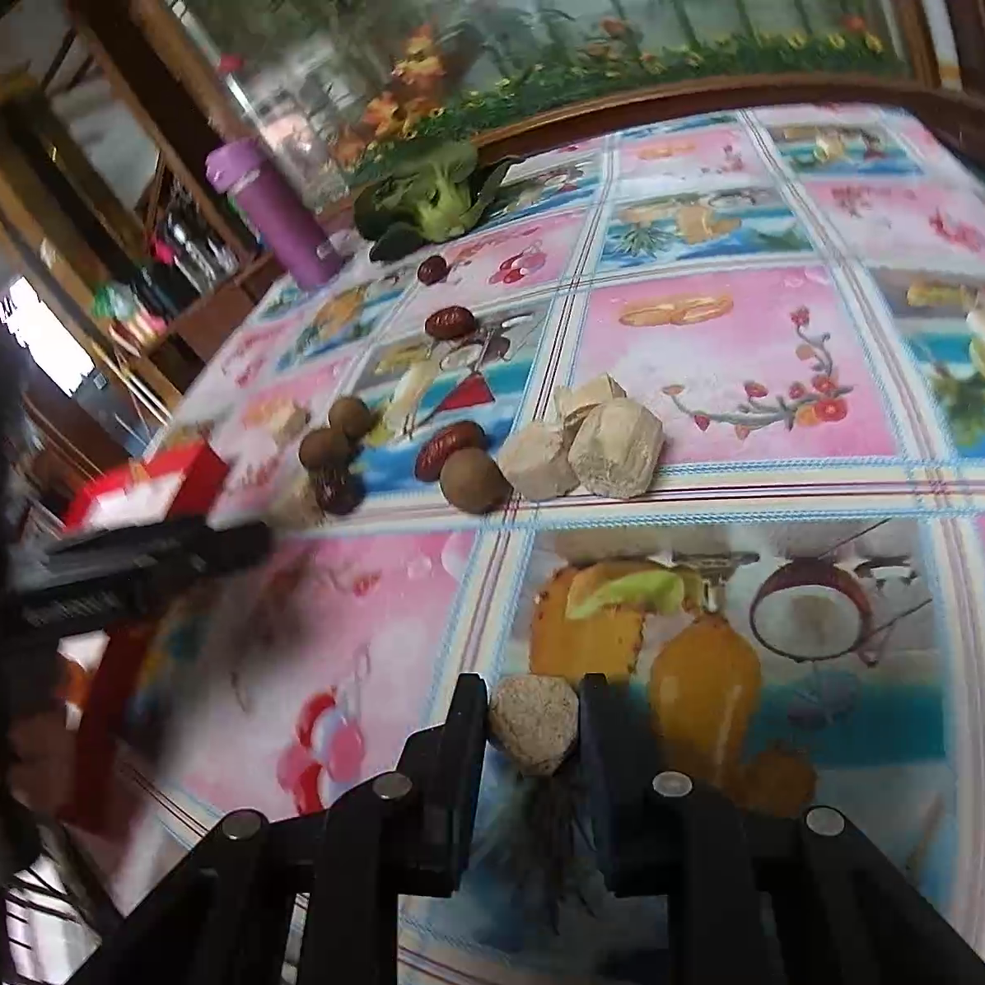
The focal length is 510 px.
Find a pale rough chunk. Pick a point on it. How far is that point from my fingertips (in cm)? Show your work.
Where the fingertips would meet: at (535, 696), depth ≈ 12.9 cm
Pale rough chunk: at (621, 436), depth ≈ 14.6 cm
Forward = object depth − fingertip depth = 14.6 − 12.9 = 1.7 cm
Right of the fingertips ≈ 2.6 cm
Down from the fingertips ≈ -7.2 cm
Straight-line distance = √(forward² + right² + down²) = √(1.7² + 2.6² + (-7.2)²) = 7.8 cm
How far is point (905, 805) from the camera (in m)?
0.082
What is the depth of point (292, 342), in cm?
39.6
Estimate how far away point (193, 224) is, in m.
1.227
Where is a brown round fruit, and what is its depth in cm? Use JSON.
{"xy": [452, 321], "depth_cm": 25.1}
